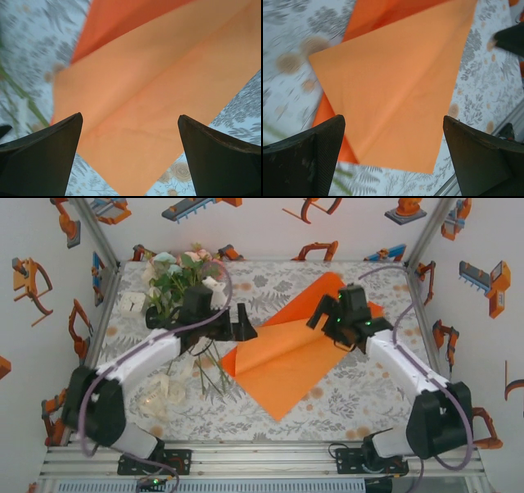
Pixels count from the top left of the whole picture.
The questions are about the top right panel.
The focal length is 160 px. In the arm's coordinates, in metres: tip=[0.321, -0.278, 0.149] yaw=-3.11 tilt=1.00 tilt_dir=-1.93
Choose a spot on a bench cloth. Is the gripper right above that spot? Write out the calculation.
Bench cloth: at (287, 49)
Spot straight below the gripper: (356, 112)
Gap right in the picture ~ -0.093 m
Gap up in the picture ~ 0.088 m
Picture right, in the arm's axes = (cos(yaw), sin(yaw)) = (cos(-3.11), sin(-3.11)) = (-1.000, -0.032)
Picture up, in the arm's axes = (-sin(yaw), cos(yaw)) = (0.032, -1.000)
Move = gap right * picture right + gap up * picture up = -0.093 * (-1.000, -0.032) + 0.088 * (0.032, -1.000) = (0.096, -0.085) m
Target = tip + move = (0.321, -0.278) + (0.096, -0.085) = (0.417, -0.363) m
Length of the move = sqrt(0.096**2 + (-0.085)**2) = 0.128 m
Lined up (within 0.02 m)? 0.128 >= 0.02, so no
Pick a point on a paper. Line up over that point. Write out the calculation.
Paper: at (397, 94)
Spot straight below the gripper: (356, 112)
Gap right in the picture ~ 0.067 m
Gap up in the picture ~ 0.030 m
Picture right, in the arm's axes = (cos(yaw), sin(yaw)) = (cos(-3.11), sin(-3.11)) = (-1.000, -0.032)
Picture up, in the arm's axes = (-sin(yaw), cos(yaw)) = (0.032, -1.000)
Move = gap right * picture right + gap up * picture up = 0.067 * (-1.000, -0.032) + 0.030 * (0.032, -1.000) = (-0.066, -0.032) m
Target = tip + move = (0.321, -0.278) + (-0.066, -0.032) = (0.255, -0.310) m
Length of the move = sqrt((-0.066)**2 + (-0.032)**2) = 0.073 m
Lined up to begin with (within 0.02 m)? 0.073 >= 0.02, so no
